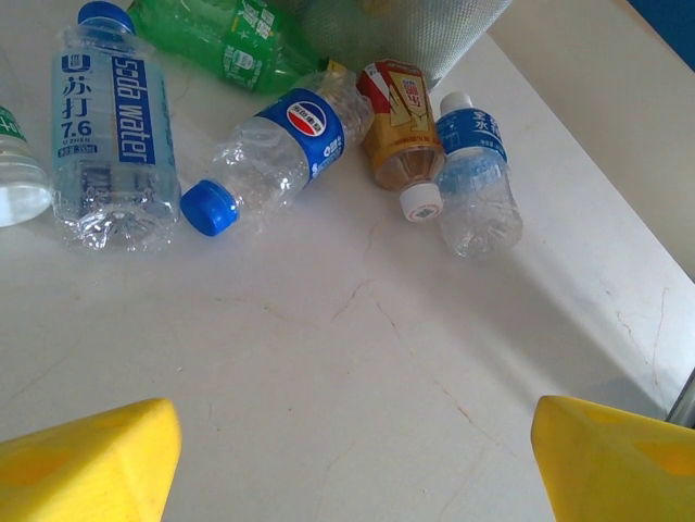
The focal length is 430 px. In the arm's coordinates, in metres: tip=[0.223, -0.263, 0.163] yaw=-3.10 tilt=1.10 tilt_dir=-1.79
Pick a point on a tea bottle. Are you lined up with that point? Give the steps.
Tea bottle: pixel (404, 131)
Going straight down, the gripper lands at: (217, 488)
Gap right in the image ≈ 0.088 m
Gap up in the image ≈ 0.238 m
Image right, in the arm's axes = (cos(yaw), sin(yaw)) = (cos(-3.10), sin(-3.10)) = (-0.999, -0.042)
Image up, in the arm's axes = (-sin(yaw), cos(yaw)) = (0.042, -0.999)
Move = gap right × image right + gap up × image up = 0.088 × (-0.999, -0.042) + 0.238 × (0.042, -0.999) = (-0.078, -0.241) m
Target = tip + move = (0.223, -0.263) + (-0.078, -0.241) = (0.145, -0.504) m
Length of the move = √((-0.078)² + (-0.241)²) = 0.253 m
Lined up (within 0.02 m)? 0.253 ≥ 0.02, so no
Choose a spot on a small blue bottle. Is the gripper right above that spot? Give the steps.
Small blue bottle: pixel (476, 185)
Going straight down, the gripper lands at: (217, 488)
Gap right in the image ≈ 0.155 m
Gap up in the image ≈ 0.214 m
Image right, in the arm's axes = (cos(yaw), sin(yaw)) = (cos(-3.10), sin(-3.10)) = (-0.999, -0.042)
Image up, in the arm's axes = (-sin(yaw), cos(yaw)) = (0.042, -0.999)
Move = gap right × image right + gap up × image up = 0.155 × (-0.999, -0.042) + 0.214 × (0.042, -0.999) = (-0.146, -0.220) m
Target = tip + move = (0.223, -0.263) + (-0.146, -0.220) = (0.077, -0.483) m
Length of the move = √((-0.146)² + (-0.220)²) = 0.264 m
Lined up (within 0.02 m)? 0.264 ≥ 0.02, so no
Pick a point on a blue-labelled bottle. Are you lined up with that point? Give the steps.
Blue-labelled bottle: pixel (285, 152)
Going straight down, the gripper lands at: (217, 488)
Gap right in the image ≈ 0.000 m
Gap up in the image ≈ 0.175 m
Image right, in the arm's axes = (cos(yaw), sin(yaw)) = (cos(-3.10), sin(-3.10)) = (-0.999, -0.042)
Image up, in the arm's axes = (-sin(yaw), cos(yaw)) = (0.042, -0.999)
Move = gap right × image right + gap up × image up = 0.000 × (-0.999, -0.042) + 0.175 × (0.042, -0.999) = (0.007, -0.175) m
Target = tip + move = (0.223, -0.263) + (0.007, -0.175) = (0.230, -0.438) m
Length of the move = √(0.007² + (-0.175)²) = 0.175 m
Lined up (within 0.02 m)? 0.175 ≥ 0.02, so no
